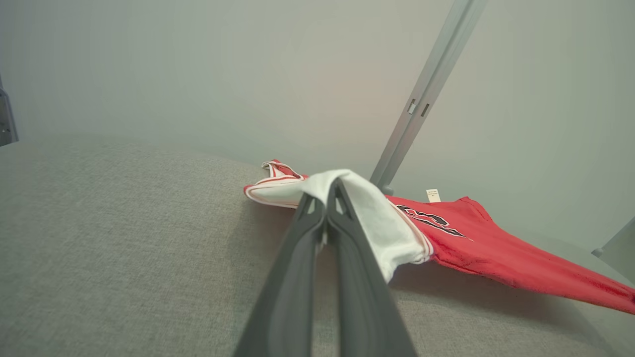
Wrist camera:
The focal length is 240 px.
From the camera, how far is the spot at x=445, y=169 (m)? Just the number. 0.631
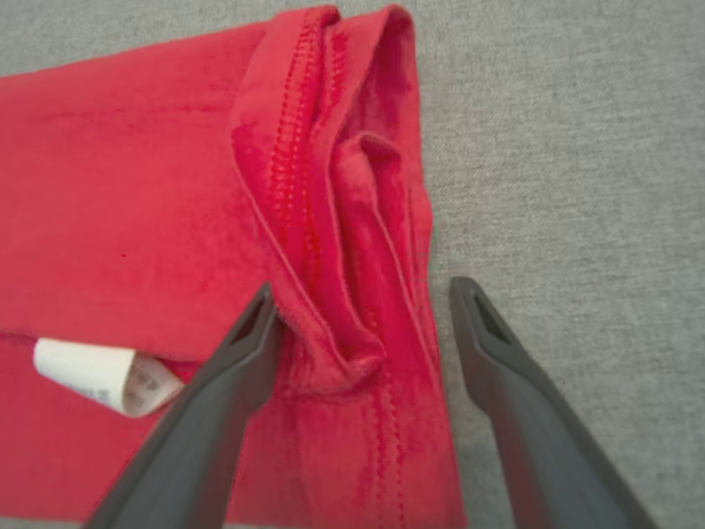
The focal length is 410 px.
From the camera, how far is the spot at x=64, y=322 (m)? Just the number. 0.113
